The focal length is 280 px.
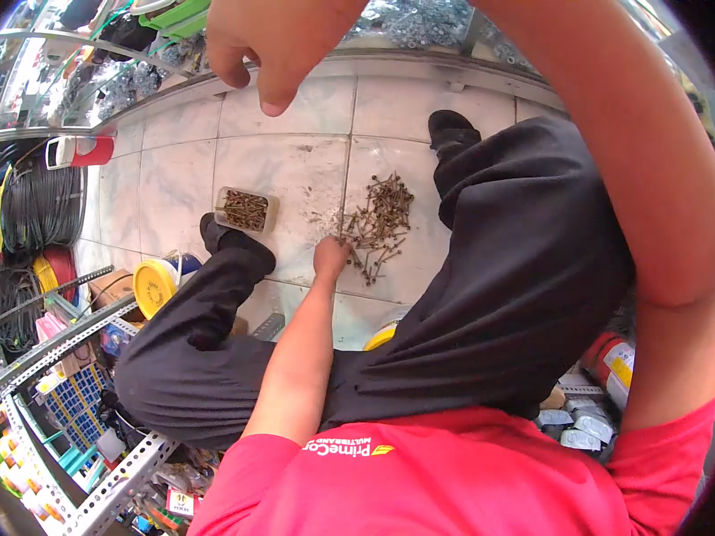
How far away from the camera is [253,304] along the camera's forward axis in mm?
794

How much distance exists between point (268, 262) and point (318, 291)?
0.870 ft

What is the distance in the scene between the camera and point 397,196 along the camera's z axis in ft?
2.05

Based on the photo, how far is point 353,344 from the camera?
73.4 cm

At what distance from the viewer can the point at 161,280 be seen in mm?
620

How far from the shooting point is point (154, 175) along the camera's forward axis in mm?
732

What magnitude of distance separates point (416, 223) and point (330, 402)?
0.45m

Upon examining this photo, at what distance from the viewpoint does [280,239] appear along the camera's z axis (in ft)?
2.30

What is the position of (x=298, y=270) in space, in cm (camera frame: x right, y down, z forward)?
(-15.9, 0.7, 72.8)

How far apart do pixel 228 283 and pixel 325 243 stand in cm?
22.5

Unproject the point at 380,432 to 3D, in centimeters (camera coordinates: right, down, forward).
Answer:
(2.3, 14.8, 21.5)

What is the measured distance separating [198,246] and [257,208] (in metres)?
0.29

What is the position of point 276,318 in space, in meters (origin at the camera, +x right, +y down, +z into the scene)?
(-0.229, 0.143, 0.740)

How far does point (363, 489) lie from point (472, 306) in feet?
0.56

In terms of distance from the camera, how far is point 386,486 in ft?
0.50

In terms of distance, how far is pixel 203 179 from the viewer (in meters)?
0.69

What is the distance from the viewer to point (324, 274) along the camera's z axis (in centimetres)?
53.4
